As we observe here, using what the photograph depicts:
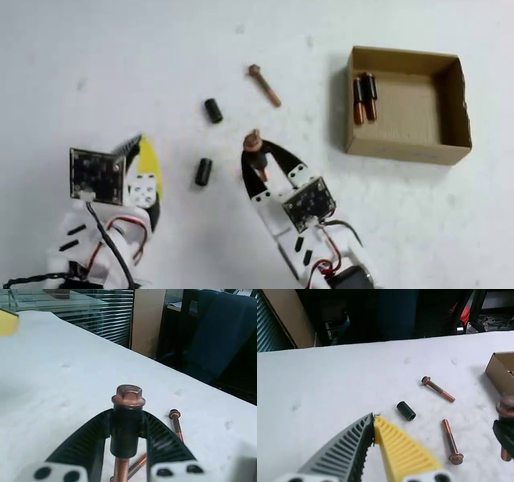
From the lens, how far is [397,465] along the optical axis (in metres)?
0.09

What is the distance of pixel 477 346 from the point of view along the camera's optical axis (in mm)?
462

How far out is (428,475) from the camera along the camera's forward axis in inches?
2.99

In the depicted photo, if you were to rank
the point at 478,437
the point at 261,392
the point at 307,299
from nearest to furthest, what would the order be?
the point at 478,437
the point at 261,392
the point at 307,299

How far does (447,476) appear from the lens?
7.6 cm

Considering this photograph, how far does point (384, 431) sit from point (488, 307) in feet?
8.70

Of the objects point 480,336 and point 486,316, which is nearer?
point 480,336

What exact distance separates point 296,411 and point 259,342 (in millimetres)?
781

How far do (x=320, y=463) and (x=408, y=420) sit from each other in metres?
0.23

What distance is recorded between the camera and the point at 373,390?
36.0 cm

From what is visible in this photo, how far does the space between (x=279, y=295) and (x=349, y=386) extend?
3.464 ft

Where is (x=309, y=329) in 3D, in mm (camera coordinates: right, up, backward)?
(-613, 449, -1461)

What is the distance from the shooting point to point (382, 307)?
19.63 inches

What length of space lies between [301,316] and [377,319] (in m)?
1.07

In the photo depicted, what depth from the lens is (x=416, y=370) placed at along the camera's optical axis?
1.314ft

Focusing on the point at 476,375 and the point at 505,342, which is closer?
the point at 476,375

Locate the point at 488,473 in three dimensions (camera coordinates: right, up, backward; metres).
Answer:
(0.137, -0.117, -0.244)

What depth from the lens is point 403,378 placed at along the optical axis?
38.3cm

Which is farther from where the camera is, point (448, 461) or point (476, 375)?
point (476, 375)

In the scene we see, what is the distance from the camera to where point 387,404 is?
334 millimetres

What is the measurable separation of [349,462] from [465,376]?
351mm

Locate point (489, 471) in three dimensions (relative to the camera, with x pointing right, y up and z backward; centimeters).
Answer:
(14.0, -11.6, -24.6)

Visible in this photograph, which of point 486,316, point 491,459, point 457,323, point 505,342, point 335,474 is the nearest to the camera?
point 335,474
